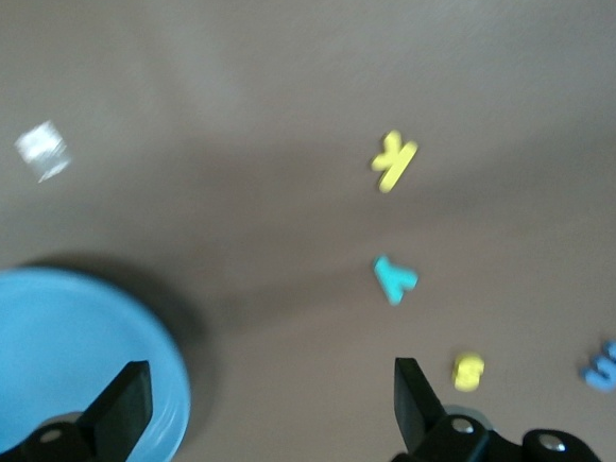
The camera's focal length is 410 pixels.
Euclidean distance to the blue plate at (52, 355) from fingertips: 23.6 cm.
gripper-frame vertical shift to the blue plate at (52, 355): 6.0 cm down.
